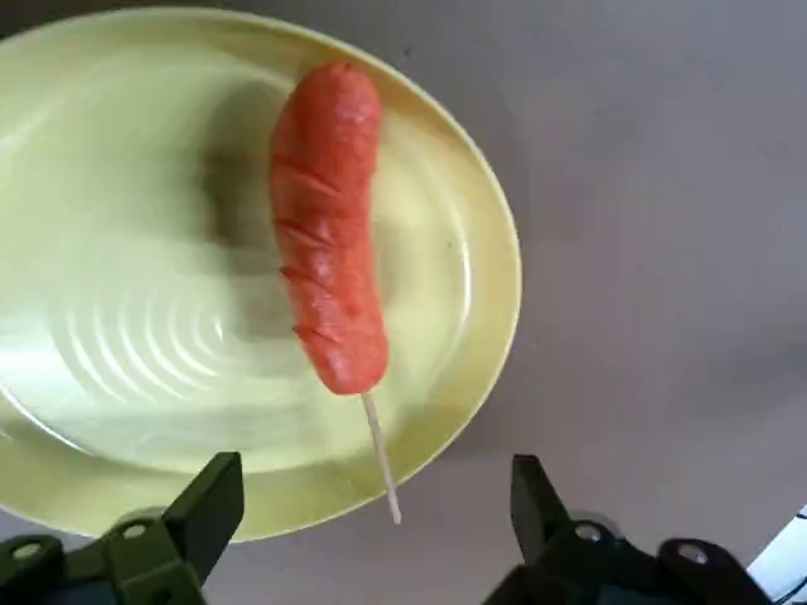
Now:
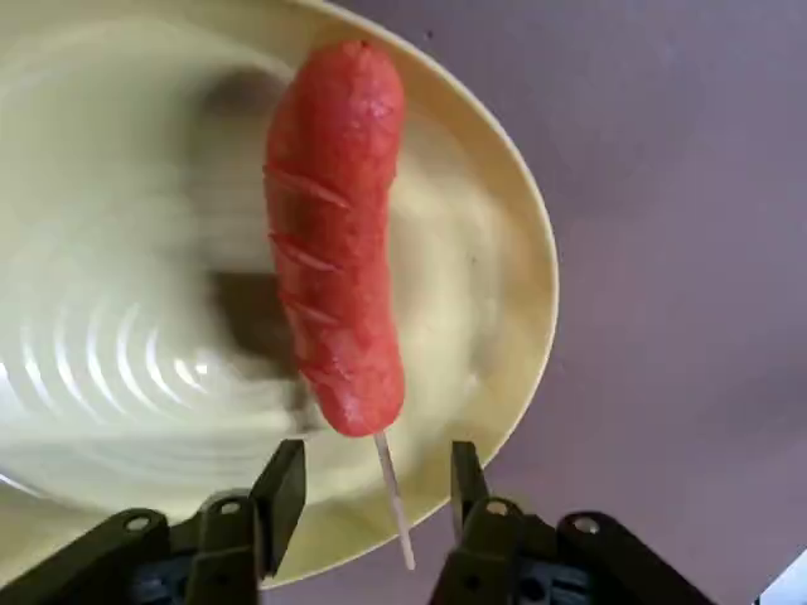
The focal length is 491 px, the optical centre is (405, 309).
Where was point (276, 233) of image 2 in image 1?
[278, 218]
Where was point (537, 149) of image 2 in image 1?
[501, 150]
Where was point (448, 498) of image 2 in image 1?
[429, 460]
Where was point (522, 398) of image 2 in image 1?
[493, 369]
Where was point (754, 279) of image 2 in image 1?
[707, 268]
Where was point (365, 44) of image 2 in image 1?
[348, 66]
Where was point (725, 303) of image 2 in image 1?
[681, 289]
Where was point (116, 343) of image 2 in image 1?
[142, 313]
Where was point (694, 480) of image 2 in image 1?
[665, 459]
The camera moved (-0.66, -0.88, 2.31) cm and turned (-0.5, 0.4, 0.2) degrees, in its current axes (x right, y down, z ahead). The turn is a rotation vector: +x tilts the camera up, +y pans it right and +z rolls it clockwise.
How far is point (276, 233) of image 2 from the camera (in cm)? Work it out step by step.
Match in image 1: (278, 218)
Lens distortion: small
Without the rotation = (278, 218) rotated by (0.5, -0.4, -0.2) degrees = (274, 214)
Disparity in y = 214 − 233 = -19 px
Pixels from centre = 214 − 309 = -95 px
Depth = (focal length × move down − pixels from centre × move ahead) / disparity = (491 × (-0.88) − (-95) × 2.31) / (-19) = (-432.08 − (-219.45)) / (-19) = -212.63 / (-19) = 11.2 cm
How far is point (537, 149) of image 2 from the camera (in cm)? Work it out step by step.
Match in image 1: (501, 150)
Lens distortion: small
Without the rotation = (501, 150) rotated by (0.5, -0.4, -0.2) degrees = (497, 145)
Disparity in x = 497 − 537 = -40 px
Pixels from centre = 497 − 405 = 92 px
Depth = (focal length × move right − pixels from centre × move ahead) / disparity = (491 × (-0.66) − 92 × 2.31) / (-40) = (-324.06 − 212.52) / (-40) = -536.58 / (-40) = 13.4 cm
